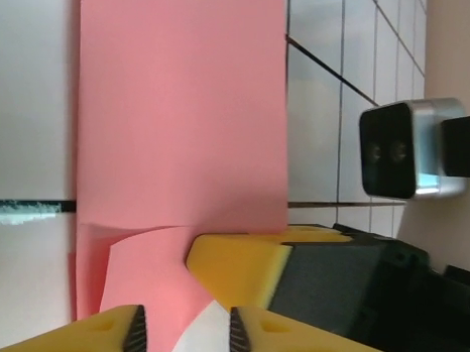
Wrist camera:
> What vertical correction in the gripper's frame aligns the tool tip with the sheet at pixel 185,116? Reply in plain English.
The up/down offset of the sheet at pixel 185,116 from the tool axis, in the end effector's frame, is 2 cm up.
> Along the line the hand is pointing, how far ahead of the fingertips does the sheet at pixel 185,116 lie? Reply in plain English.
Projected onto the approach axis, the distance from the fingertips to the sheet at pixel 185,116 comes to 9 cm.
